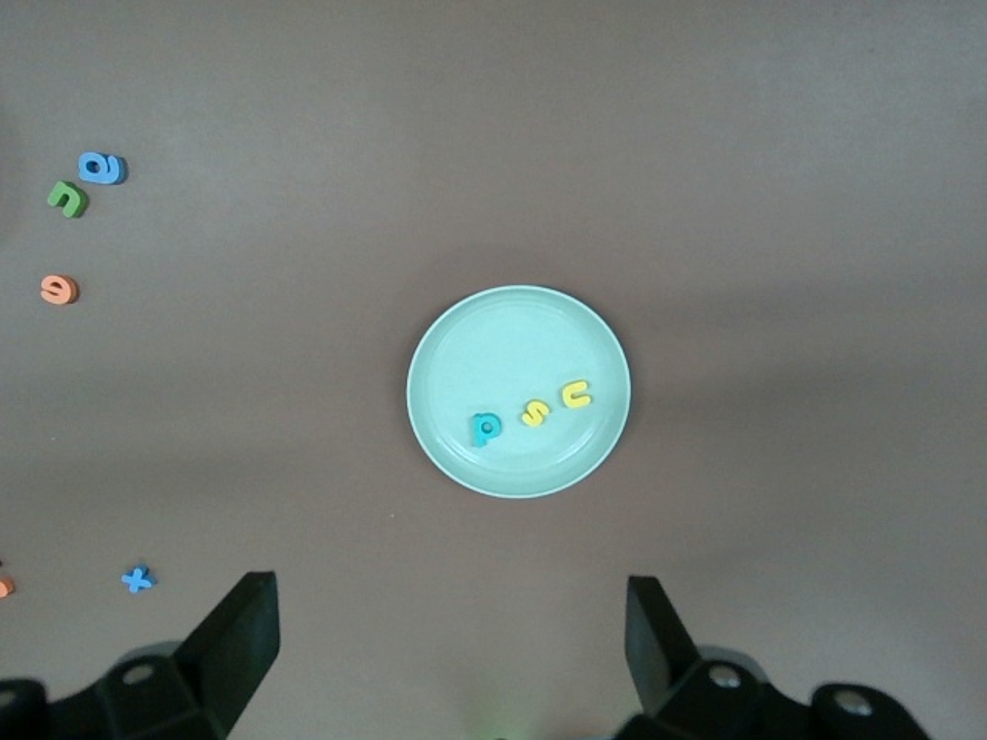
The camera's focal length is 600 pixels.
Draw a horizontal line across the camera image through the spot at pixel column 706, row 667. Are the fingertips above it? yes
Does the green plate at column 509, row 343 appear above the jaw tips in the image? yes
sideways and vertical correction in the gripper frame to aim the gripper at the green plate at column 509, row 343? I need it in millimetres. 26 mm to the right, 42 mm up
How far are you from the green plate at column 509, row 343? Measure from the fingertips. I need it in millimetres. 385 mm
